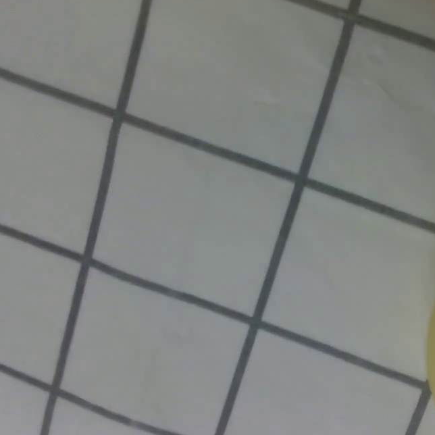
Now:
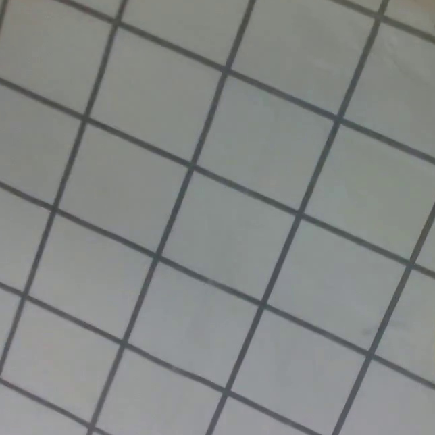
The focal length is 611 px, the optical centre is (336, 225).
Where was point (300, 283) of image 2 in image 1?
[269, 420]
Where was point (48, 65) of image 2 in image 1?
out of view
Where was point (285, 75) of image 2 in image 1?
[212, 118]
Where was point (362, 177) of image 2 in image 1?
[346, 265]
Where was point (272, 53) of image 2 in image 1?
[188, 85]
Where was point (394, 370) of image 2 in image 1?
out of view
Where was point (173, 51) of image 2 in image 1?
[36, 91]
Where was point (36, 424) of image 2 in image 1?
out of view
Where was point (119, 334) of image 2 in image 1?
out of view
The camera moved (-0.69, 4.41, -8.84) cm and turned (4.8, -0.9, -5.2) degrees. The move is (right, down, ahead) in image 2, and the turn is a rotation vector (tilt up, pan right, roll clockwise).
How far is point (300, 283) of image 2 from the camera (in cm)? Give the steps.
Same point in image 1: (269, 420)
Lens distortion: small
Corrected for the turn = (269, 420) rotated by (-4.8, 0.9, 5.2) degrees = (257, 471)
Shift in y = 471 − 283 = 188 px
Pixels from centre = 471 − 225 = 246 px
Depth = (focal length × move down − pixels from centre × move ahead) ÷ shift = (611 × 4.41 − 246 × (-8.84)) ÷ 188 = (2694.51 − (-2174.64)) ÷ 188 = 4869.15 ÷ 188 = 25.9 cm
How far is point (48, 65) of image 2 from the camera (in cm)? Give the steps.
Same point in image 1: out of view, so can't triangulate
Estimated depth ≈ 27.3 cm
